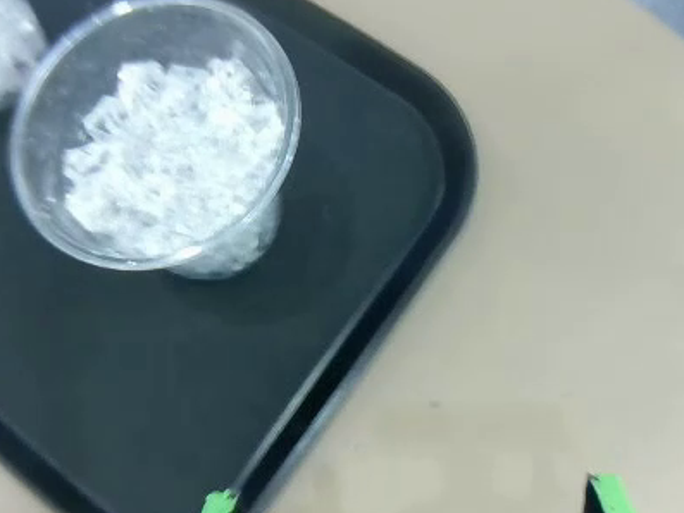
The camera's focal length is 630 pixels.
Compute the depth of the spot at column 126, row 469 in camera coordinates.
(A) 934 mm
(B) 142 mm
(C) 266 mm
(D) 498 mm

(C) 266 mm

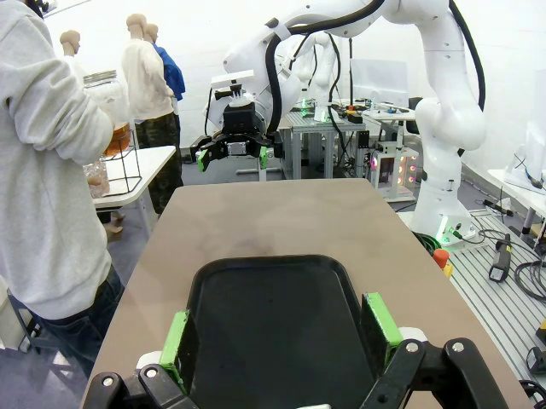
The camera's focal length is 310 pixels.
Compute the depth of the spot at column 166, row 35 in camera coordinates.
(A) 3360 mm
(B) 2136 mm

(A) 3360 mm

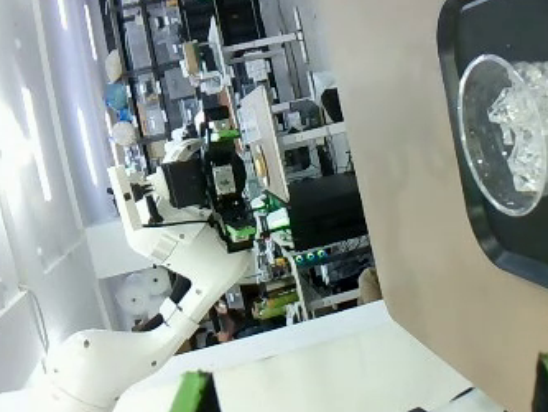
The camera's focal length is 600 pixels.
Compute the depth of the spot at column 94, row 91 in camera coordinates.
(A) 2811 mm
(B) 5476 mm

(B) 5476 mm

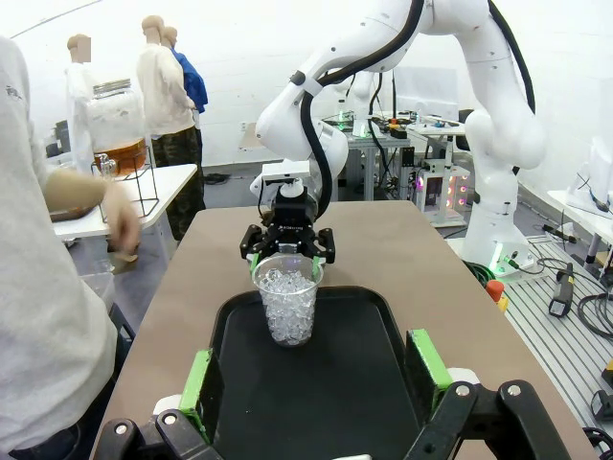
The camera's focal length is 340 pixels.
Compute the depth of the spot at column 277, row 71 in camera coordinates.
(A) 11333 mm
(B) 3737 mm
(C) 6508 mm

(B) 3737 mm

